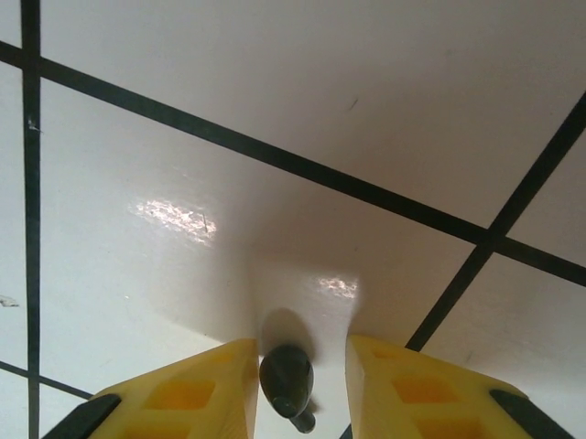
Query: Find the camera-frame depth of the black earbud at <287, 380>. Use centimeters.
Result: 8.5 centimeters
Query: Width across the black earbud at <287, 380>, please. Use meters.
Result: 0.013 meters
